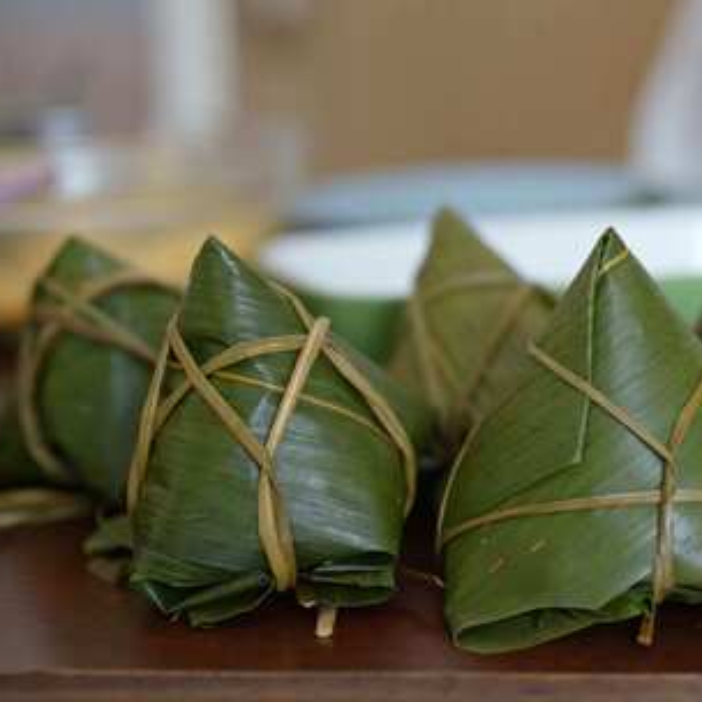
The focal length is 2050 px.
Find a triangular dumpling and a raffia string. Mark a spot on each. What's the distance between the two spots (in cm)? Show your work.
Triangular dumpling: at (610, 479), depth ≈ 45.4 cm
Raffia string: at (633, 497), depth ≈ 45.2 cm
Offset across the image ≈ 0.6 cm
Depth offset = 45.4 - 45.2 = 0.2 cm
Total distance = √(offset across the image² + depth offset²) = √(0.6² + 0.2²) = 0.6 cm
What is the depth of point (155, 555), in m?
0.458
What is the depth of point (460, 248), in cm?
56.4
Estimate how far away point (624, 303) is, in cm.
46.6
